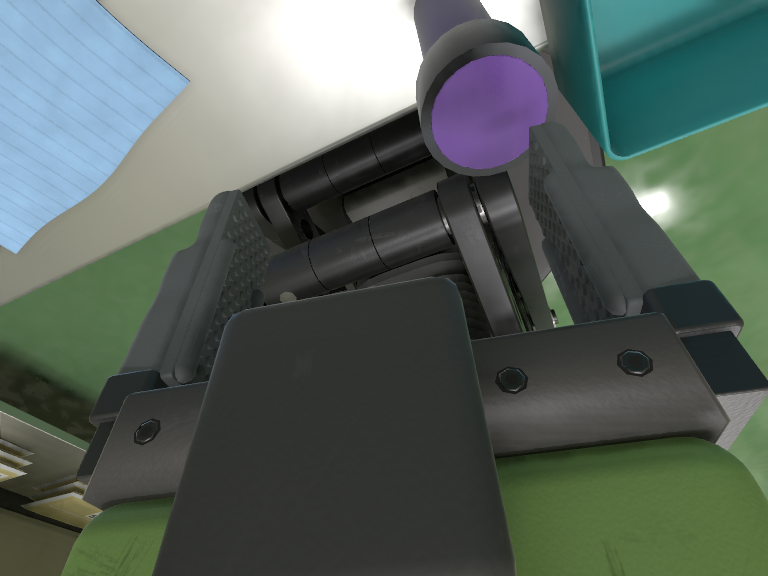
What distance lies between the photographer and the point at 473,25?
0.580 feet

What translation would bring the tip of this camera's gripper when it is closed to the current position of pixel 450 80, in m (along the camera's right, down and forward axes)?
(0.024, -0.045, 0.013)

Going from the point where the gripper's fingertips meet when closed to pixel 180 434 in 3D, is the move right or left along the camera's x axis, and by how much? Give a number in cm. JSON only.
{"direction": "left", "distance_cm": 3.5}

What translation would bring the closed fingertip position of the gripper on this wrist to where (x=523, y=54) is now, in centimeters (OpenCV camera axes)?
(4.9, -5.2, 0.8)

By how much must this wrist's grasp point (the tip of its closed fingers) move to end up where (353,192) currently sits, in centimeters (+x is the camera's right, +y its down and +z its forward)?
(-4.3, -9.9, 46.7)

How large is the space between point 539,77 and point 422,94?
0.145 feet

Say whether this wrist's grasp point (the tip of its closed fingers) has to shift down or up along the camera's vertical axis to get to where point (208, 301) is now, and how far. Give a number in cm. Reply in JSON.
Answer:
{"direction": "down", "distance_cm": 3.6}

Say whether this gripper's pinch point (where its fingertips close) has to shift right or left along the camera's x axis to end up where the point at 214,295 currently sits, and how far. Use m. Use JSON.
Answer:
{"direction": "left", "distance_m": 0.045}

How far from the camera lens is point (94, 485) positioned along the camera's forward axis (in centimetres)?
7.1

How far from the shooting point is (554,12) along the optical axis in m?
0.255

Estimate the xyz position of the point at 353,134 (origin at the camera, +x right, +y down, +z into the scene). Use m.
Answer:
(-0.023, -0.118, 0.347)

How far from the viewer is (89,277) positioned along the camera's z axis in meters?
1.058

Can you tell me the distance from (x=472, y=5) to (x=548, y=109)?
0.087 meters

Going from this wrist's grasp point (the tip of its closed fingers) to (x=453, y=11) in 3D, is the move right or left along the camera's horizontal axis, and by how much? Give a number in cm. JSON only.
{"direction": "right", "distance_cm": 3.3}

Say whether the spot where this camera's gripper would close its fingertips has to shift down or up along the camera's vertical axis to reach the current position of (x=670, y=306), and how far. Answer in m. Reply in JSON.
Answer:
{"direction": "down", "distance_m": 0.036}

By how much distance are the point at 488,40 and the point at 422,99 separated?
0.102 ft

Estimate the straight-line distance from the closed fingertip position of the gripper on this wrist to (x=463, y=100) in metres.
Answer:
0.053

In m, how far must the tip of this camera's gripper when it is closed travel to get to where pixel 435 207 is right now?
0.163

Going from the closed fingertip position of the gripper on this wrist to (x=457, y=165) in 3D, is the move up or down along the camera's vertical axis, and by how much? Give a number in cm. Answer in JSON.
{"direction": "up", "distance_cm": 2.0}

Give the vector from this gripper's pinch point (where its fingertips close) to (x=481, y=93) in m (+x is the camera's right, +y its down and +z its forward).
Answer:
(0.036, -0.042, 0.017)
